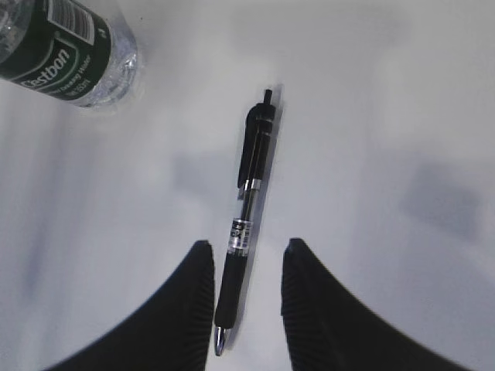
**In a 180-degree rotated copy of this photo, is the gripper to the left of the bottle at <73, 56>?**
Yes

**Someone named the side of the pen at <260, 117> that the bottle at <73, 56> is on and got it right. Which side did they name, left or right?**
Left

